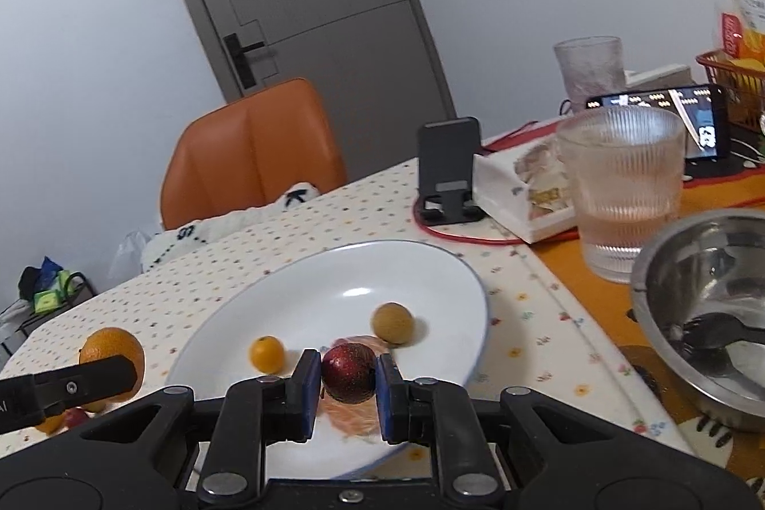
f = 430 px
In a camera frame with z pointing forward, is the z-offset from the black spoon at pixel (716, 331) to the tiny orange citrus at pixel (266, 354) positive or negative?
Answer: positive
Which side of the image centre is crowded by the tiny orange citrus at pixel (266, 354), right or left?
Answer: left
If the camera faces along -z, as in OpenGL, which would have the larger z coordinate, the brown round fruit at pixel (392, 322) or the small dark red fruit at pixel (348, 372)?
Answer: the small dark red fruit
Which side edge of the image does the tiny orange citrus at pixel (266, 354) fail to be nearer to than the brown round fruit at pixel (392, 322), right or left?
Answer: right
